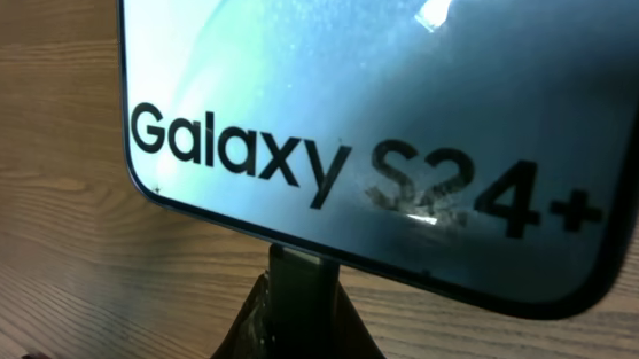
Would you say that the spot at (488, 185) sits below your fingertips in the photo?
no
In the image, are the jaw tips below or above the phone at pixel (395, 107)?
below
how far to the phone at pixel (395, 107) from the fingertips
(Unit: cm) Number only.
6.5
